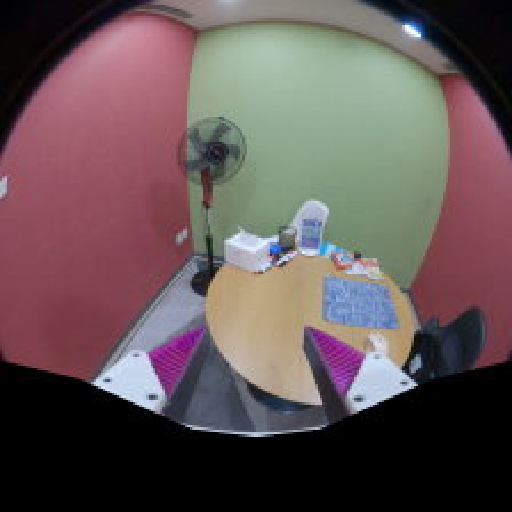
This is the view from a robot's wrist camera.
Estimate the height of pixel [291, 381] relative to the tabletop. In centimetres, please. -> About 0.0 cm
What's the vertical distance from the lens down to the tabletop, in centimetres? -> About 47.7 cm
